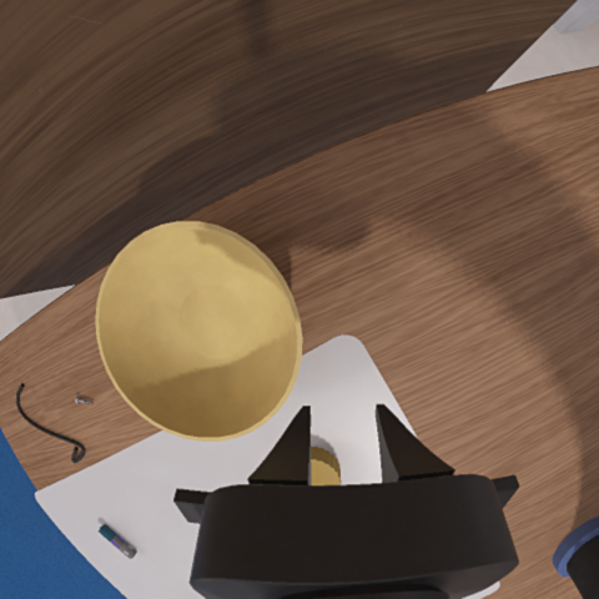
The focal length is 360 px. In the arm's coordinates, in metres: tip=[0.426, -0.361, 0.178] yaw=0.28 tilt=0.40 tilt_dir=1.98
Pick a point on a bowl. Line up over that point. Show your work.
Bowl: pixel (199, 331)
Spot straight below the gripper: (340, 342)
Gap right in the image ≈ -0.106 m
Gap up in the image ≈ 0.009 m
Image right, in the arm's axes = (cos(yaw), sin(yaw)) = (cos(0.28), sin(0.28)) = (0.961, 0.276)
Image up, in the arm's axes = (-sin(yaw), cos(yaw)) = (-0.276, 0.961)
Move = gap right × image right + gap up × image up = -0.106 × (0.961, 0.276) + 0.009 × (-0.276, 0.961) = (-0.104, -0.021) m
Target = tip + move = (0.426, -0.361) + (-0.104, -0.021) = (0.322, -0.382) m
Length of the move = √((-0.104)² + (-0.021)²) = 0.106 m
Lined up already (within 0.02 m)? 0.106 ≥ 0.02, so no
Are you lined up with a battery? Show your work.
Battery: pixel (117, 540)
Spot straight below the gripper: (340, 342)
Gap right in the image ≈ -0.246 m
Gap up in the image ≈ -0.239 m
Image right, in the arm's axes = (cos(yaw), sin(yaw)) = (cos(0.28), sin(0.28)) = (0.961, 0.276)
Image up, in the arm's axes = (-sin(yaw), cos(yaw)) = (-0.276, 0.961)
Move = gap right × image right + gap up × image up = -0.246 × (0.961, 0.276) + (-0.239) × (-0.276, 0.961) = (-0.170, -0.298) m
Target = tip + move = (0.426, -0.361) + (-0.170, -0.298) = (0.256, -0.659) m
Length of the move = √((-0.170)² + (-0.298)²) = 0.343 m
Lined up (within 0.02 m)? 0.343 ≥ 0.02, so no
